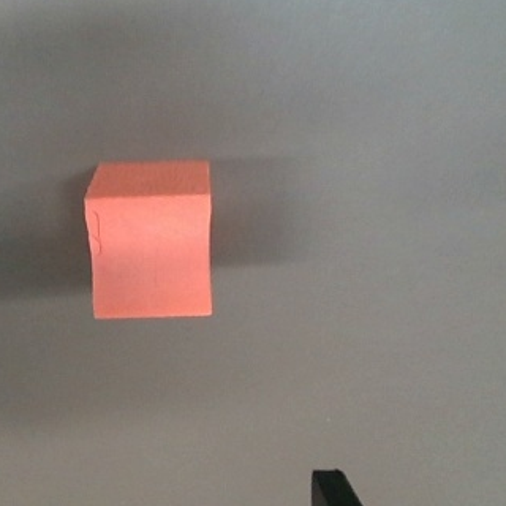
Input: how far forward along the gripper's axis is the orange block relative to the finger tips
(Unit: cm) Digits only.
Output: 13.7
